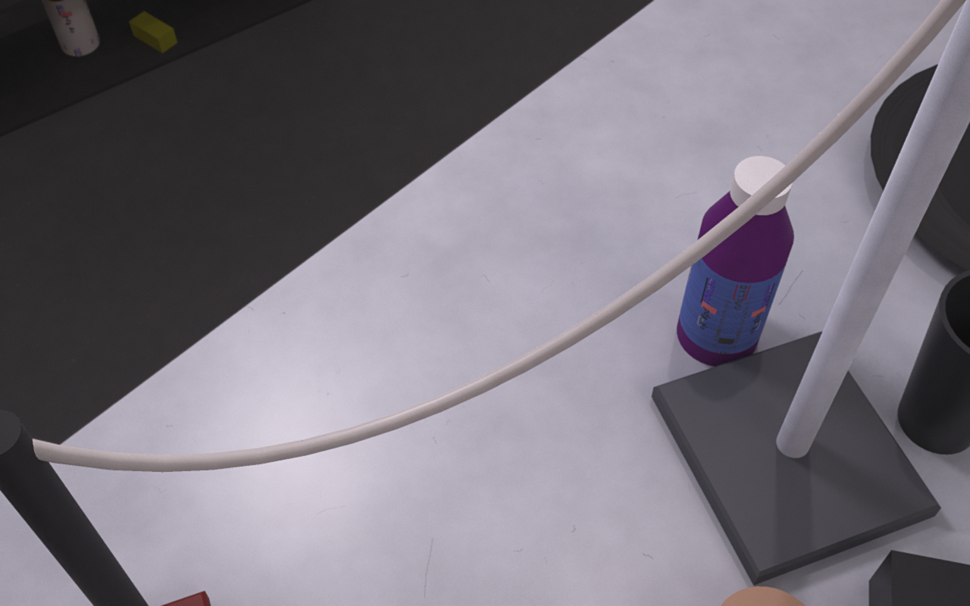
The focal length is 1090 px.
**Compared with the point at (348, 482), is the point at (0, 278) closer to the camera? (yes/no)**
No

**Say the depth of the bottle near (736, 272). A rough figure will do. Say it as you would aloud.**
Fifty-nine centimetres

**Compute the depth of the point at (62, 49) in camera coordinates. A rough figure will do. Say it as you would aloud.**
Two hundred six centimetres

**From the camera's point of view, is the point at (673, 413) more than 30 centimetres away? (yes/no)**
Yes

